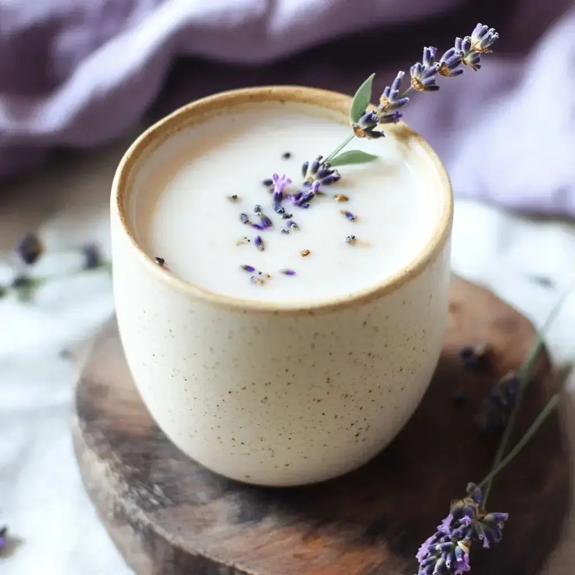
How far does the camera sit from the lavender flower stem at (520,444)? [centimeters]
Around 33.3 cm

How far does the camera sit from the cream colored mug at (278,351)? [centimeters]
Around 27.7 cm

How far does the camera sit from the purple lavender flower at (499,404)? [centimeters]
Around 34.3 cm

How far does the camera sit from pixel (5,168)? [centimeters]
Around 45.2 cm

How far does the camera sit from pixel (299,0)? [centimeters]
Around 43.0 cm

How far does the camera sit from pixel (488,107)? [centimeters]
Around 45.8 cm

